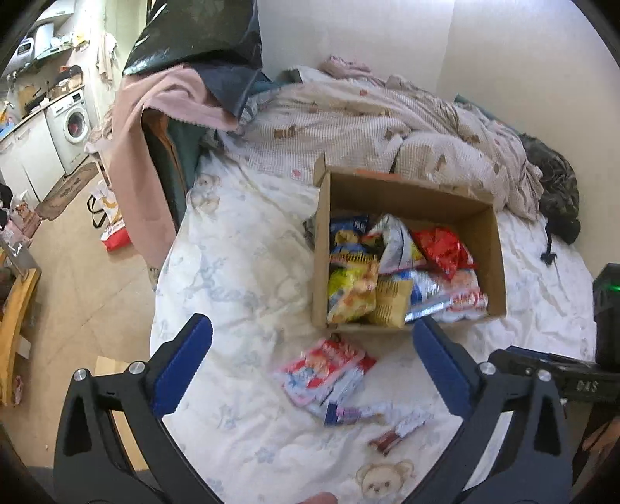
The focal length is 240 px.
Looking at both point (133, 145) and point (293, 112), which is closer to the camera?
point (133, 145)

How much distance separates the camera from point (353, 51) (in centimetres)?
118.0

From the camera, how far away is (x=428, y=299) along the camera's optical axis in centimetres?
27.8

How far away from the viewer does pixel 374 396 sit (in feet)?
0.829

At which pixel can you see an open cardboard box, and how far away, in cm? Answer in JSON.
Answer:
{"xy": [498, 248], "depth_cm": 28.7}

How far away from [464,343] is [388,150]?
459 mm

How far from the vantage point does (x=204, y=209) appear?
446 mm

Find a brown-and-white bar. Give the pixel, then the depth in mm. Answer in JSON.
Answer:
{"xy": [401, 430], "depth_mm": 218}

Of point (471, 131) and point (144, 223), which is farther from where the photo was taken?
point (471, 131)

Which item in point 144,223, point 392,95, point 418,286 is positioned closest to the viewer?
point 418,286

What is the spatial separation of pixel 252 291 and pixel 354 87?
0.655 metres

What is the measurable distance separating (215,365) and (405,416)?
251mm

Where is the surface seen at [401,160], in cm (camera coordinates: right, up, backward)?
(22.0, 21.4, -52.7)

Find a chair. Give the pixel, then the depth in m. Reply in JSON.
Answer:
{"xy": [165, 143], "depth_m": 0.377}

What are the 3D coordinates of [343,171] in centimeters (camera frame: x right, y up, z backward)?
(3.8, 9.3, -27.6)

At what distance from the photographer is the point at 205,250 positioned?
37.6 centimetres

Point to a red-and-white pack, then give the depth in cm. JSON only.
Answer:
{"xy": [326, 368], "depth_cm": 26.5}

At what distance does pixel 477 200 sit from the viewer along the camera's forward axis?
297mm

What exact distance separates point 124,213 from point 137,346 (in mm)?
493

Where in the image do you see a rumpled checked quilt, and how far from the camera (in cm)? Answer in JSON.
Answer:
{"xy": [368, 128], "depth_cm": 54.9}

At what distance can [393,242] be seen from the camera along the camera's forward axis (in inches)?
11.39

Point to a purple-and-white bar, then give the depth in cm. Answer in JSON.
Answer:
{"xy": [357, 413], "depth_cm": 21.9}

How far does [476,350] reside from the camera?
11.60 inches
